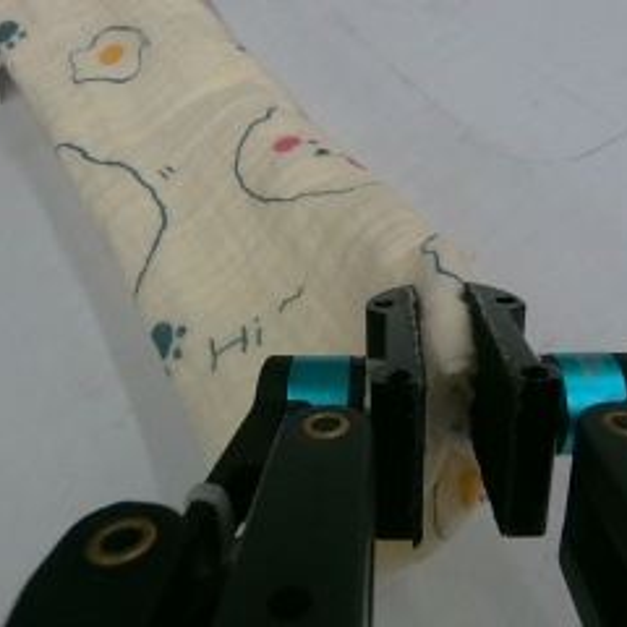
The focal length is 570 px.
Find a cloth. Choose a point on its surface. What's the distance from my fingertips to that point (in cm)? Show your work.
Where the fingertips would meet: at (425, 345), depth: about 11.2 cm
Cloth: at (259, 233), depth: about 15.3 cm
Ahead = object depth - fingertip depth = 15.3 - 11.2 = 4.1 cm
Right of the fingertips: about -4.1 cm
Down from the fingertips: about -2.8 cm
Straight-line distance = sqrt(ahead^2 + right^2 + down^2) = sqrt(4.1^2 + (-4.1)^2 + (-2.8)^2) = 6.4 cm
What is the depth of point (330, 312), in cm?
13.0
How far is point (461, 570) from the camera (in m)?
0.128
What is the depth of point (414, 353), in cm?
8.1
